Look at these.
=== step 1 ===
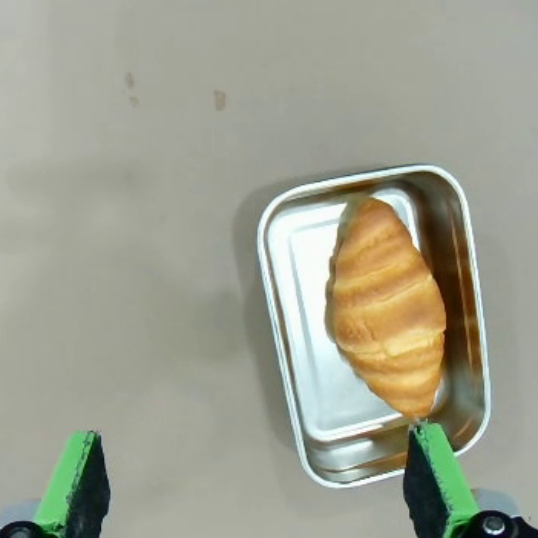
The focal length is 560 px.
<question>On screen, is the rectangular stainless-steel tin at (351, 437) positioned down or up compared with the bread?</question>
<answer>down</answer>
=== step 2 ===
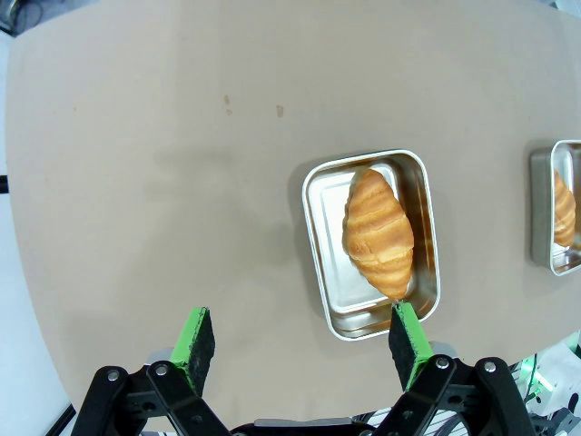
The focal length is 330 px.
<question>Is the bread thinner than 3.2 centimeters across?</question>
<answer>No</answer>
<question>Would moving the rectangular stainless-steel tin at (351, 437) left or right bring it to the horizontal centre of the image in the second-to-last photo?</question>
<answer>left</answer>
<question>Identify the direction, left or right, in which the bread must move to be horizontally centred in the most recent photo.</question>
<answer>left</answer>
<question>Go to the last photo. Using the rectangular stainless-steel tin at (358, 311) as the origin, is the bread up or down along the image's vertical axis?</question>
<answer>up</answer>
